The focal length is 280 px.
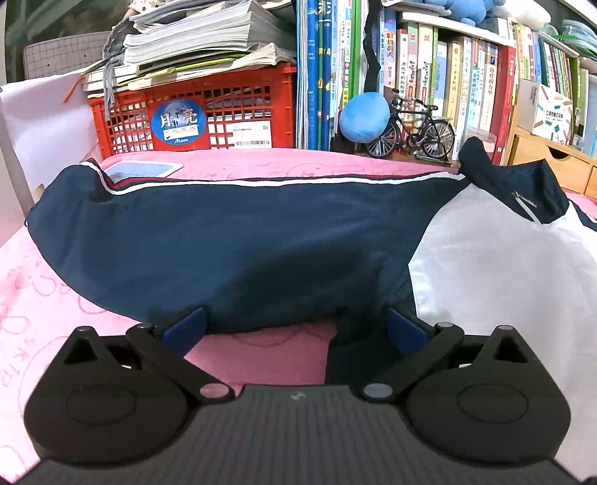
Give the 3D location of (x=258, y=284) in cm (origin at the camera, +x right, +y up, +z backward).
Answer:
(-2.4, -2.6, -17.0)

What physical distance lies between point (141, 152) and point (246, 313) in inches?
15.52

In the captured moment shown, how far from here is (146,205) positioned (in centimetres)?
24.9

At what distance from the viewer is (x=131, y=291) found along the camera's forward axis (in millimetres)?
169

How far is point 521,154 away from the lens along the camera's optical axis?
0.337 metres

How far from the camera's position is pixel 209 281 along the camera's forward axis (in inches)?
6.82

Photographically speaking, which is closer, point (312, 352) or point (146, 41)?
point (312, 352)

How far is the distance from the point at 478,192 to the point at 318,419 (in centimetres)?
30.9

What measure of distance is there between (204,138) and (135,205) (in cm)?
18.6

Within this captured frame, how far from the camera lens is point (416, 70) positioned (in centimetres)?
33.9

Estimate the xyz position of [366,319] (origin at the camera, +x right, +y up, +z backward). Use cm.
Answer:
(3.8, -4.3, -14.9)

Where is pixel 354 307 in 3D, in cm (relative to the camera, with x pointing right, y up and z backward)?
(3.2, -3.7, -15.4)

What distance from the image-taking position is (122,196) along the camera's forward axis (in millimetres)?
265

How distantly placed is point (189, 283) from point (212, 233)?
0.175 feet

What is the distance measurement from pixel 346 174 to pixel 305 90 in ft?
0.485

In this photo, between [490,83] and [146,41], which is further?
[490,83]

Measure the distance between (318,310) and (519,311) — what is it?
0.469 ft

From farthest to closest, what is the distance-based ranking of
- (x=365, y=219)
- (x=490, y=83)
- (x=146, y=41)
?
(x=490, y=83) → (x=146, y=41) → (x=365, y=219)

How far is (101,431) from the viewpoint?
0.036 metres

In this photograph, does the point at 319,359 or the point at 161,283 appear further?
the point at 161,283

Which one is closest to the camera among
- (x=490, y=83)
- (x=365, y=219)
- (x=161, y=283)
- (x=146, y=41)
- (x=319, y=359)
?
(x=319, y=359)

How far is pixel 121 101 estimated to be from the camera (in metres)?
0.348

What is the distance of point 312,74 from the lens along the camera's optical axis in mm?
332
